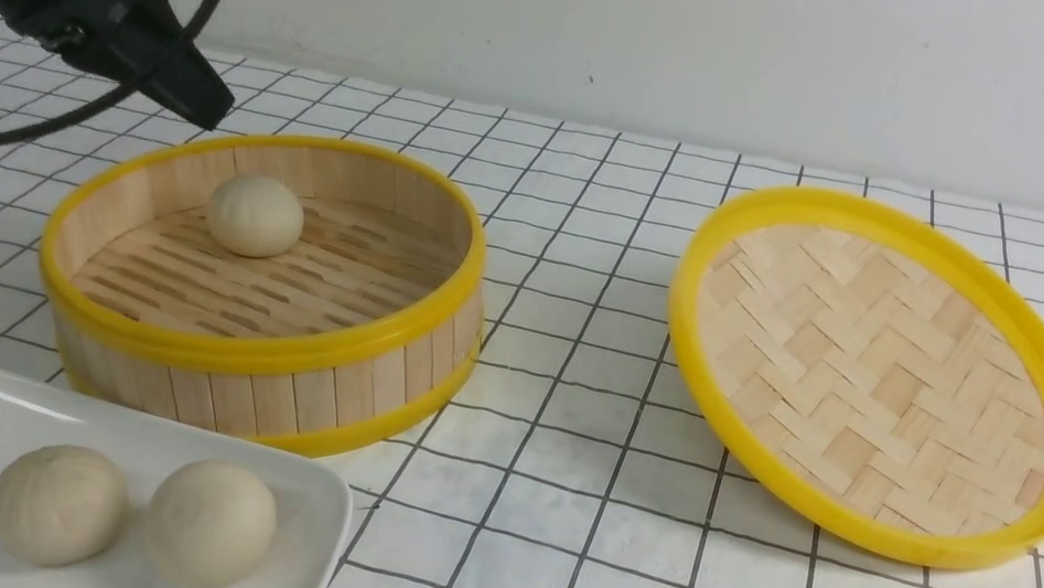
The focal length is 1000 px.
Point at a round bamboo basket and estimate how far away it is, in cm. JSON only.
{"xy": [305, 348], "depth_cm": 44.1}
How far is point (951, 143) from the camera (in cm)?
70.2
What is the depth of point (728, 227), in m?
0.50
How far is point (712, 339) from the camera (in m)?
0.47
